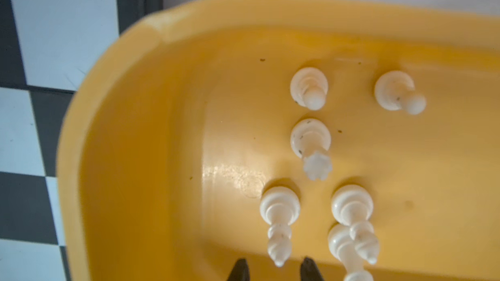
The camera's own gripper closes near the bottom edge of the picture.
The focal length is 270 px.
- gripper has to go left to reach the yellow tray near x=483, y=183? Reply YES or NO.
= NO
- how far is the yellow tray near x=483, y=183 in front of gripper along the direction its pointing
In centimeters, please. No need to be exact. Just the number.
= 4
- how far in front of the tool tip is the white bishop near x=279, y=222, along the approach
In centimeters, please. No need to be exact. Just the number.
= 3
